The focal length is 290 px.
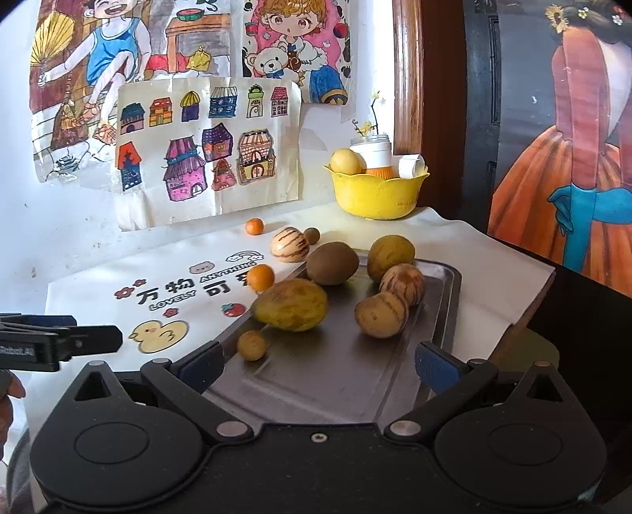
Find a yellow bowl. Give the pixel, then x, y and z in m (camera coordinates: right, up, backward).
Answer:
[375,198], at (0.102, 0.135, -0.517)

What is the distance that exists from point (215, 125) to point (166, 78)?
0.428 feet

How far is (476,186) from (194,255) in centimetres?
72.2

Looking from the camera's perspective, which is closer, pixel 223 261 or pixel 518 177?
pixel 223 261

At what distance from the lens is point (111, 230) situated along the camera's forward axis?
1.374ft

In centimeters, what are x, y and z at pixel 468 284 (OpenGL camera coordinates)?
(20.1, -1.6, -36.3)

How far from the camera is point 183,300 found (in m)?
0.34

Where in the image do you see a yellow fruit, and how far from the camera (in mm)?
(347, 161), 502 mm

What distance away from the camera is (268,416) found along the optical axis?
0.20 m

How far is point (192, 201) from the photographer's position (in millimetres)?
482

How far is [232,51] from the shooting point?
40.6 cm

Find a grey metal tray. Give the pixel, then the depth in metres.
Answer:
[356,380], 0.235 metres

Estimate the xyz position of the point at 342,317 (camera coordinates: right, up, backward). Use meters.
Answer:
(0.024, -0.047, -0.312)

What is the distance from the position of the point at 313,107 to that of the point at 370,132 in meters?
0.14

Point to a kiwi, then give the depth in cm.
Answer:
[333,264], 34.8 cm

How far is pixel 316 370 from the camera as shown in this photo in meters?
0.25

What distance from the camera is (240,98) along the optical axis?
0.46 meters

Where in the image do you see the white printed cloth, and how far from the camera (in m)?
[99,277], 0.384 m

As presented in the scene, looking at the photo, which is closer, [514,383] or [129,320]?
[514,383]

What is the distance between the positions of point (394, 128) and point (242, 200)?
1.252ft

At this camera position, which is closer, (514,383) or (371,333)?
(514,383)

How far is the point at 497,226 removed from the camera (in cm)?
70.7
